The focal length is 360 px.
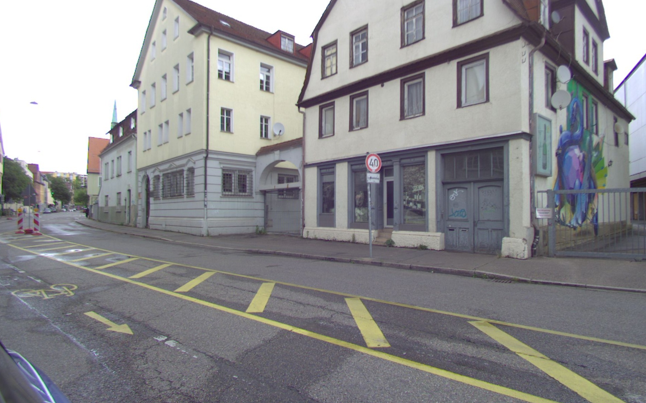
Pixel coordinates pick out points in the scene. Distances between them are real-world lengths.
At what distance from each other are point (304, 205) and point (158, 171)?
8.42m

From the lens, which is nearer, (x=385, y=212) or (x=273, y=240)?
(x=385, y=212)

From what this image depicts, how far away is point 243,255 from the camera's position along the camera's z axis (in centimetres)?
1075

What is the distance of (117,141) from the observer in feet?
73.5

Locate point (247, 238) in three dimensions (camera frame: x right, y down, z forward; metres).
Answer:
(-3.12, 1.51, 14.65)

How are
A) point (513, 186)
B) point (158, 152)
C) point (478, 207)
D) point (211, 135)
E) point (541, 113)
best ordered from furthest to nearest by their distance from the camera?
point (211, 135) > point (158, 152) > point (541, 113) > point (513, 186) > point (478, 207)

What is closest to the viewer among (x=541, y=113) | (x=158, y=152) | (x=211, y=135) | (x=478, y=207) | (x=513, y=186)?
(x=478, y=207)

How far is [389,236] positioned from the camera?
41.6ft

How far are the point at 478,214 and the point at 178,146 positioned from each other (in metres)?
15.3

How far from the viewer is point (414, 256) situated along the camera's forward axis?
10.0 m

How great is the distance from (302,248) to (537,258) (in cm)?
686

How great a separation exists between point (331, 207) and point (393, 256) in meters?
5.24

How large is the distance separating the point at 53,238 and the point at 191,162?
7390 mm

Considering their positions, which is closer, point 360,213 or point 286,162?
point 360,213

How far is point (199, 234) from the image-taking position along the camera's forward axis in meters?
16.8

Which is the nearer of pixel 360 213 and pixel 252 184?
pixel 360 213

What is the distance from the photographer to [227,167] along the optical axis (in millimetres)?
20591

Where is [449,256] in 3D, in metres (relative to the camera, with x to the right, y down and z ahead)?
(3.60, 1.51, 10.11)

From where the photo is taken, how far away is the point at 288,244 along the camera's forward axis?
12.8 metres

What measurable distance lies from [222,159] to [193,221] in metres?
3.82

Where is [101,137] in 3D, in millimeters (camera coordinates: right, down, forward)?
(-15278, -4295, 24517)

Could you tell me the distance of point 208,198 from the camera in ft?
66.8

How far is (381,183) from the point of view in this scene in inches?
527
